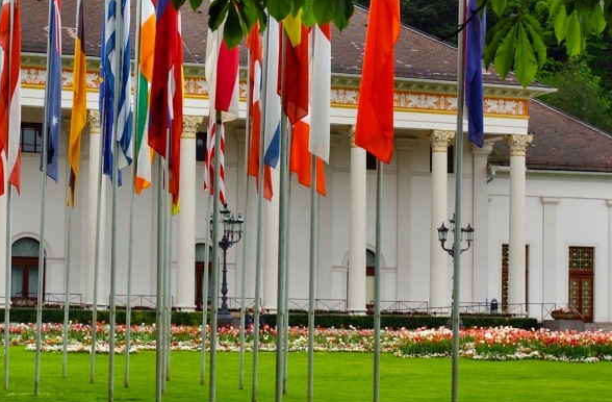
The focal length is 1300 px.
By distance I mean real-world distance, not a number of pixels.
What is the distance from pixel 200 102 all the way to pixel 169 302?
2865 centimetres

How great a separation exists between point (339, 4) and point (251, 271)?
3591cm

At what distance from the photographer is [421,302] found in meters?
47.9

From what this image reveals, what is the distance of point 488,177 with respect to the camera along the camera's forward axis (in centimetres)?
4853

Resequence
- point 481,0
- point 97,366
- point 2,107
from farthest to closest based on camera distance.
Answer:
point 97,366, point 2,107, point 481,0

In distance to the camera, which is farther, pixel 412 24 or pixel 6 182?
pixel 412 24

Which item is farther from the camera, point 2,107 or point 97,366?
point 97,366

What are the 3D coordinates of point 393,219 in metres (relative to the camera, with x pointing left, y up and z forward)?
(-3.25, -0.67, 48.01)

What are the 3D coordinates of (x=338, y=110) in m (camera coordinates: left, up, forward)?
(-1.13, 3.12, 44.97)

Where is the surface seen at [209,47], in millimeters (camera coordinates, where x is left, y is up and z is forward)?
(1180, 1881, 15895)

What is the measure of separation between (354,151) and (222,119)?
105 ft

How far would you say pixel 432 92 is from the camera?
45327 mm

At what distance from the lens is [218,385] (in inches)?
768

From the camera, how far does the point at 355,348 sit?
32.4m

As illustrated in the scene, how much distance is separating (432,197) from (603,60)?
29511 millimetres

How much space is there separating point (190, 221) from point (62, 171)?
15.4 feet

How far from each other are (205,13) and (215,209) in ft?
86.6

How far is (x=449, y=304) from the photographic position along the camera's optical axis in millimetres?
46421

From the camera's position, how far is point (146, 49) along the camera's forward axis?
1608 centimetres

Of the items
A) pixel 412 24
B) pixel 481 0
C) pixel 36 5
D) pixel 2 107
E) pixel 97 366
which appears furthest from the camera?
pixel 36 5

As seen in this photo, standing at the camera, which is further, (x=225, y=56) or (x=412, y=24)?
(x=412, y=24)

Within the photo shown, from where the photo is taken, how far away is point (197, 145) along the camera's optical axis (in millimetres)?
46780

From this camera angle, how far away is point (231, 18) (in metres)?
7.84
